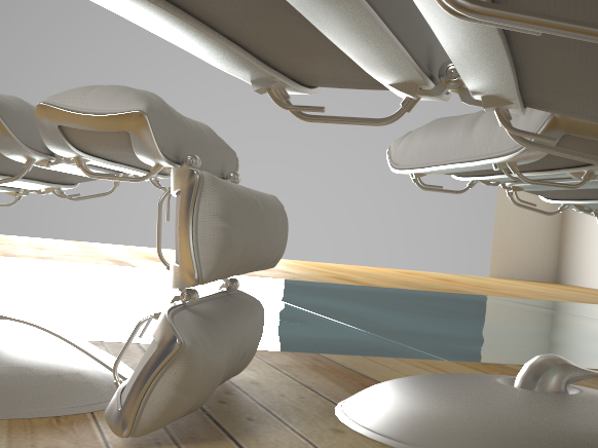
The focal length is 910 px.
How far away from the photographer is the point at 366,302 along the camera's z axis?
11.1ft

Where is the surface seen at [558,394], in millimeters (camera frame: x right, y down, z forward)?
(339, 222, 1205)

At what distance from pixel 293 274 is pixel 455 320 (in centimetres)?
196

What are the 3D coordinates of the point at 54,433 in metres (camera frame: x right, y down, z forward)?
(-0.27, 0.23, 0.99)

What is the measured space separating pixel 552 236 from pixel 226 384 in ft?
22.6

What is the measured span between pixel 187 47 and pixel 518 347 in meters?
1.97

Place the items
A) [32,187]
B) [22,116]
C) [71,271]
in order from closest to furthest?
[22,116]
[32,187]
[71,271]

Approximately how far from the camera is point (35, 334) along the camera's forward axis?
130cm

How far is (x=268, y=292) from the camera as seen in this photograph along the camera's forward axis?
11.2ft

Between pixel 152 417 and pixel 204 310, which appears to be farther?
pixel 204 310

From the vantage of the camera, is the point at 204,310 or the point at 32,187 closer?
the point at 204,310

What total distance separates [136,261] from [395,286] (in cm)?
135

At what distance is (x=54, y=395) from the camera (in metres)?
1.09

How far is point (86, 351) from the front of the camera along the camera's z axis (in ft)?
3.98

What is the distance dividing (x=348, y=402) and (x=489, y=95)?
0.78 meters

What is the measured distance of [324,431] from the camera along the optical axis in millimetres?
1142

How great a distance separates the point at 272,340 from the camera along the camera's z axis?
1985 millimetres

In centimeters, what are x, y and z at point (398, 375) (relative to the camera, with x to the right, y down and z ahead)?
(18, 28, 167)

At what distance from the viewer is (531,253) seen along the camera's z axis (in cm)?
783

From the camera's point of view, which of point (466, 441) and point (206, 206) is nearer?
point (206, 206)

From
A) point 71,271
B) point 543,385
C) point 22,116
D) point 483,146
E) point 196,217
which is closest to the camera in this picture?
point 196,217

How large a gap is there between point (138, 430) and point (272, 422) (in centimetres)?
25

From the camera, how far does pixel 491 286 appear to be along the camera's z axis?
5.96 m
